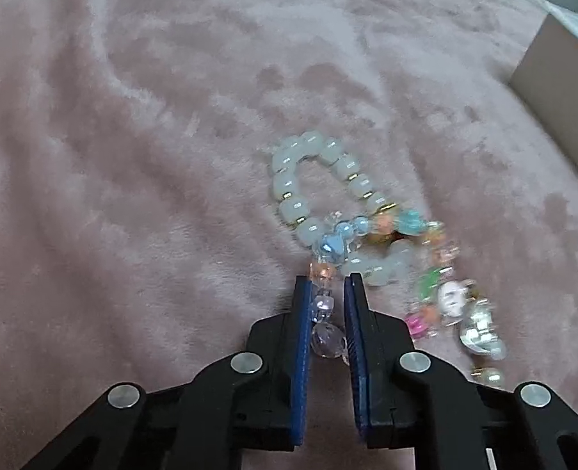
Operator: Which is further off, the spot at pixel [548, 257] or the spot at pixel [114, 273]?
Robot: The spot at pixel [548, 257].
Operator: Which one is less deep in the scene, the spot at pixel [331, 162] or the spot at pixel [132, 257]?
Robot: The spot at pixel [132, 257].
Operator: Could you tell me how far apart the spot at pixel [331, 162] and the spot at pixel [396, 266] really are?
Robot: 5.2 cm.
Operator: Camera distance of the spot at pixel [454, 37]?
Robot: 32.2 cm.
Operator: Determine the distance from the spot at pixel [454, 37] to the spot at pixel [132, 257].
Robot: 35.5 cm.
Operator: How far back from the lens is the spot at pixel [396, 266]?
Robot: 15.1 cm.
